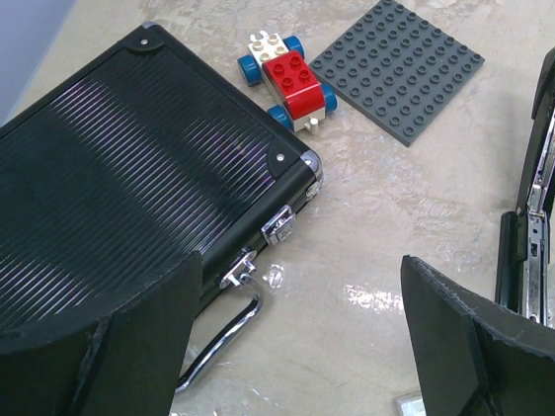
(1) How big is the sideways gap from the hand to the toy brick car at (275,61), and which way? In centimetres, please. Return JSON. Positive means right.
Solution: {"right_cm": -3}
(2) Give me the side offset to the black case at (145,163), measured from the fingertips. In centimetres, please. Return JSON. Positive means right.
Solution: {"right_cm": -12}
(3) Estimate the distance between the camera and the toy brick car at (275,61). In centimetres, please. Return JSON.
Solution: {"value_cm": 33}
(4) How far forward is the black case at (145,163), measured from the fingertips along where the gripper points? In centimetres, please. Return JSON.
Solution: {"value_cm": 13}
